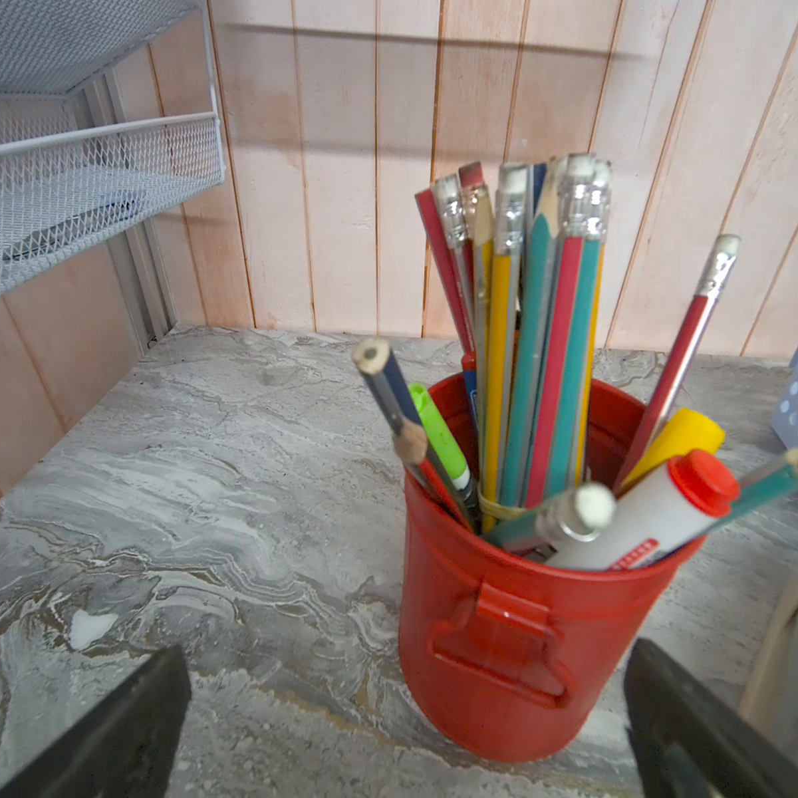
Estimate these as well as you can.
The red cup seen at <502, 623> lies ahead of the gripper tips, along the gripper axis, by 20 mm.
In the photo, the red cup seen at <502, 623> is found to the right of the gripper.
